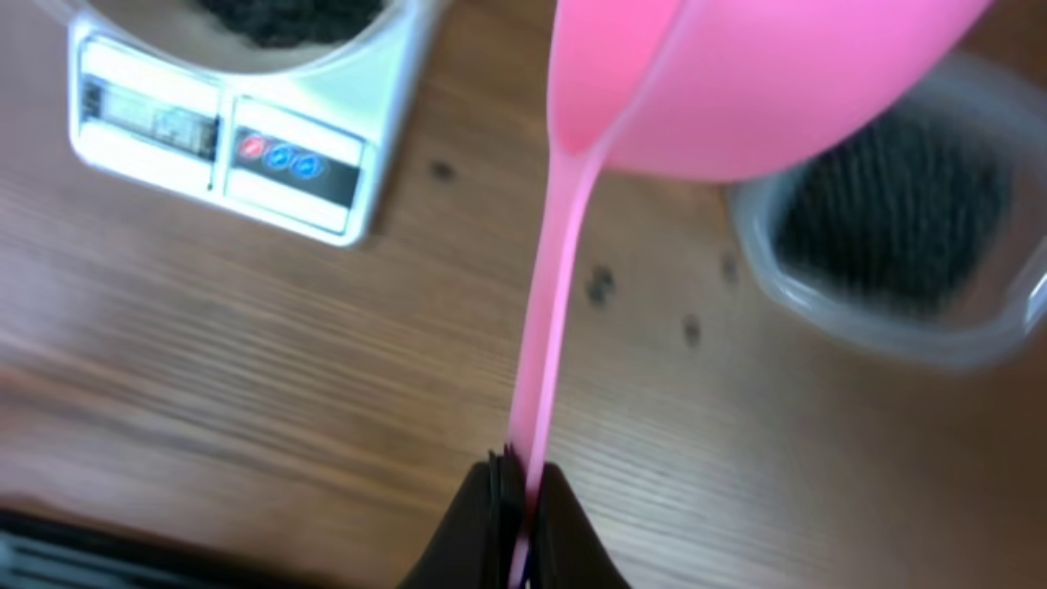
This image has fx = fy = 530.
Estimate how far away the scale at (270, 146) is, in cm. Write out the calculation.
True size ~ 16.9 cm
Edges: (69, 122), (403, 122)
Size in the image = 403 - 69 = 334 px
Distance from the camera = focal length * true size / size in the image = 530 * 16.9 / 334 = 26.8 cm
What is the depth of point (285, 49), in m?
0.226
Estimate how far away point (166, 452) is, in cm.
35.1
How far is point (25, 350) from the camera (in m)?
0.325
